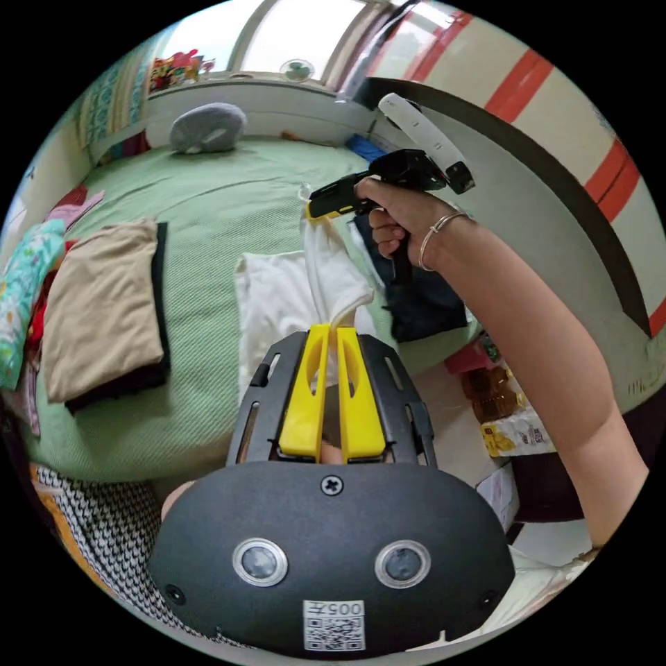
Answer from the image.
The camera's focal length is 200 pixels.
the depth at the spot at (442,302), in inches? The camera sees the spot at (442,302) at a depth of 18.7 in.
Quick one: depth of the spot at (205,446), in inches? Seen from the camera, the spot at (205,446) lies at a depth of 10.9 in.
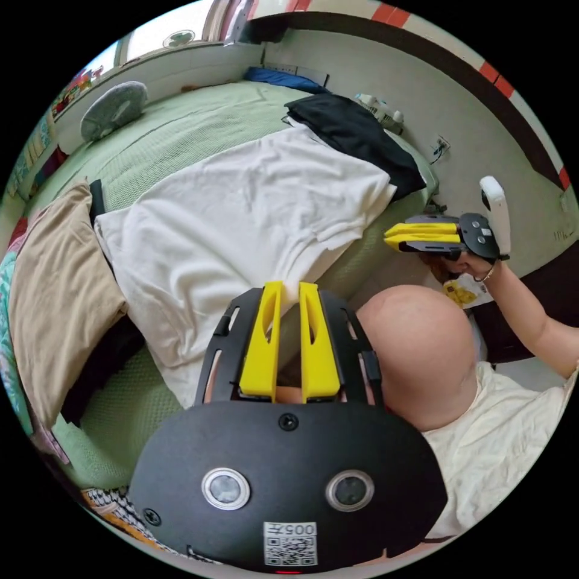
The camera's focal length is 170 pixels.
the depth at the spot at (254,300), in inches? The camera sees the spot at (254,300) at a depth of 4.1 in.
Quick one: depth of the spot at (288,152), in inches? Seen from the camera, the spot at (288,152) lies at a depth of 12.5 in.
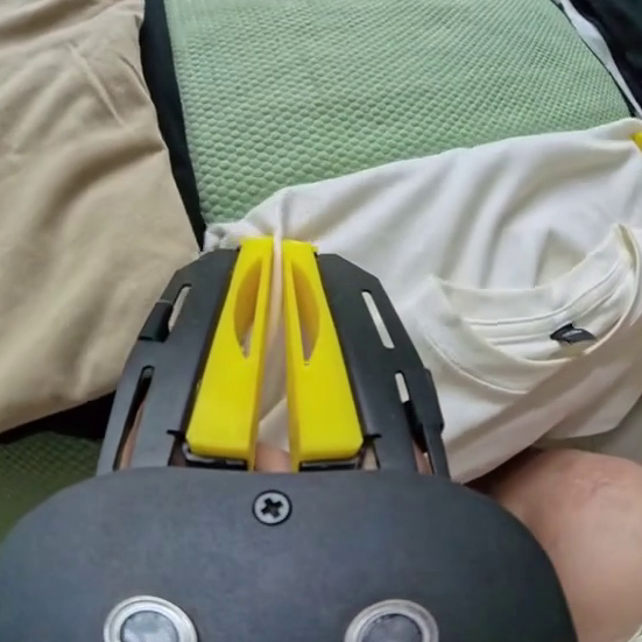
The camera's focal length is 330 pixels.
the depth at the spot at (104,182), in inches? The camera sees the spot at (104,182) at a depth of 5.2 in.
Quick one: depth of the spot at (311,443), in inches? Seen from the camera, the spot at (311,443) lies at a depth of 2.7 in.
